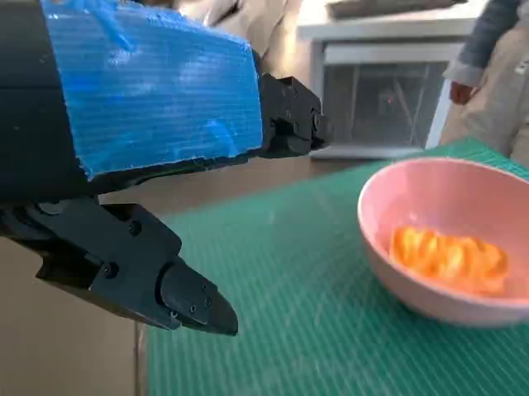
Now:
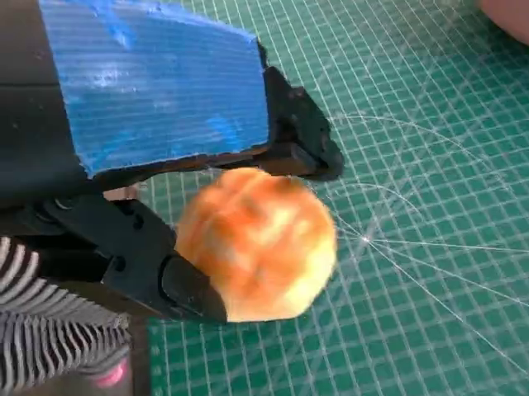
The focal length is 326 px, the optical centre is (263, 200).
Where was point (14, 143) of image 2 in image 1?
on the gripper
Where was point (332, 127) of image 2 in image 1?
[293, 368]
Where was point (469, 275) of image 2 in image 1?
out of view
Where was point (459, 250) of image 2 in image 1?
out of view
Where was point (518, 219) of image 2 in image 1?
out of view
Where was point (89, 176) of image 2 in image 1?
on the gripper
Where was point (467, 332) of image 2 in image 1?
out of view
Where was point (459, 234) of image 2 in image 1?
out of view
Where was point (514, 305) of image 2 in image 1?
out of view
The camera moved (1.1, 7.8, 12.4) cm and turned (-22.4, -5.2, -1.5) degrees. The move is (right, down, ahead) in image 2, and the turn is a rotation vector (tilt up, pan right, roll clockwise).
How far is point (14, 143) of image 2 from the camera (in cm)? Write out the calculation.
Match in image 1: it moves with the camera, so can't triangulate
Depth ≈ 5.0 cm
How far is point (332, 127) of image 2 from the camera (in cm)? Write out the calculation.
Match in image 1: (293, 368)
Lens distortion: small
Corrected for the turn = (293, 368) rotated by (22.4, 5.2, 1.5) degrees = (316, 230)
Disparity in y = 230 − 127 = 103 px
Pixels from centre = 230 − 200 = 30 px
Depth = (focal length × move down − pixels from centre × move ahead) ÷ disparity = (326 × 7.8 − 30 × 12.4) ÷ 103 = (2542.8 − 372) ÷ 103 = 2170.8 ÷ 103 = 21.1 cm
